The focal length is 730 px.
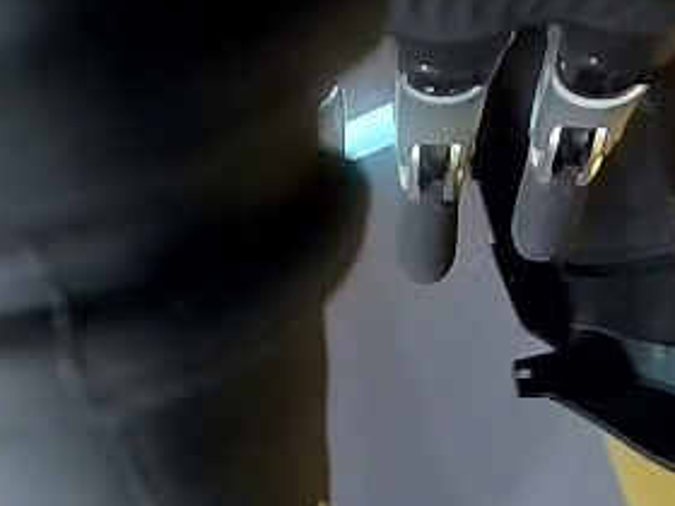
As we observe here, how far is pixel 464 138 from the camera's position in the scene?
17.6 cm

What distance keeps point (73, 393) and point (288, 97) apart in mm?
28

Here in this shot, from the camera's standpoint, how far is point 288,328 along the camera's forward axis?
6.5 centimetres

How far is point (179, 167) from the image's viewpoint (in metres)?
0.053

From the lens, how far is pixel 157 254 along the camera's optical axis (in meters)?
0.055

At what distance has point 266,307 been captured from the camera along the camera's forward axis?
6.1 cm

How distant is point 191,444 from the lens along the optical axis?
0.063 m

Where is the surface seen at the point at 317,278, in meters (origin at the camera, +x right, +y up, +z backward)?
(-0.002, -0.002, -0.066)

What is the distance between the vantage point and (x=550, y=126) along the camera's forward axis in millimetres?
163

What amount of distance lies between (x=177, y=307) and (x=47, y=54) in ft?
0.063

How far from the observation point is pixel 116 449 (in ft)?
0.200

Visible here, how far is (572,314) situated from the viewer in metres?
0.383

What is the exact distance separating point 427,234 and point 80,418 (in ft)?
0.503

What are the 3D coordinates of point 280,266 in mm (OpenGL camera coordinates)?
(-5, -1, -62)

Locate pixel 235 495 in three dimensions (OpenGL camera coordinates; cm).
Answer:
(-1.0, -2.3, -6.8)

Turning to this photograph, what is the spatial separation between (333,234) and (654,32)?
6.0cm
